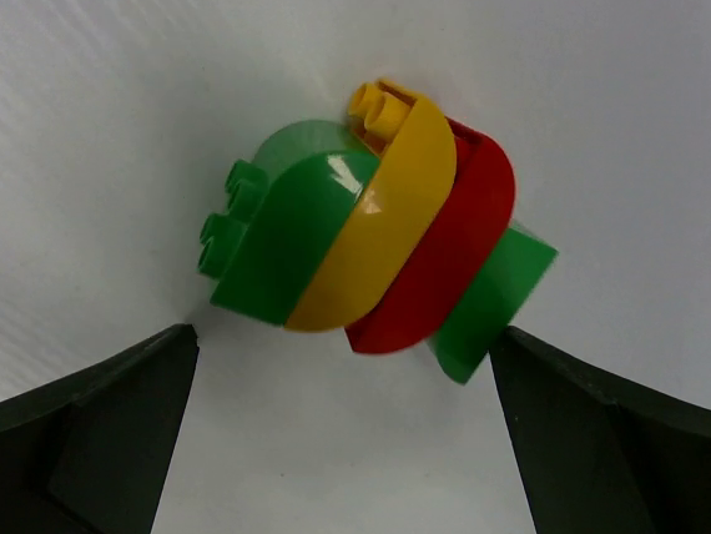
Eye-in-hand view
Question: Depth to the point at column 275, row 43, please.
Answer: 12.0 cm

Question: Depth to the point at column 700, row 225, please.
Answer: 18.1 cm

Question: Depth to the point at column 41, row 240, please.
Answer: 12.7 cm

